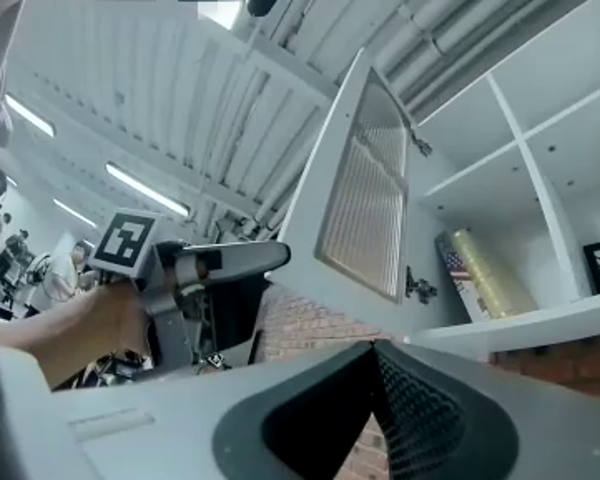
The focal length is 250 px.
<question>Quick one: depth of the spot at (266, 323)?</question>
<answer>approx. 2.37 meters</answer>
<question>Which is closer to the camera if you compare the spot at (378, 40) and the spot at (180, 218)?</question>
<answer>the spot at (378, 40)</answer>
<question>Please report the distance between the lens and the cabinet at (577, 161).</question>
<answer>approx. 0.28 meters</answer>
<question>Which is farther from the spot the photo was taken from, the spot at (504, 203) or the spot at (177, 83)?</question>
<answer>the spot at (177, 83)</answer>
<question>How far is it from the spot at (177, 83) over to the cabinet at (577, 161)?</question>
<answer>approx. 2.66 meters</answer>
